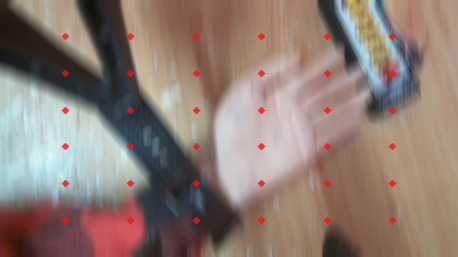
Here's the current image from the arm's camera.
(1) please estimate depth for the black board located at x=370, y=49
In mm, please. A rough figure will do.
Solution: 251 mm.
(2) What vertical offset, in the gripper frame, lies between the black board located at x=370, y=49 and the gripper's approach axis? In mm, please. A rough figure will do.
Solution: Up by 42 mm.
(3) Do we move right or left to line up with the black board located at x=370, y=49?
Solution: Right.
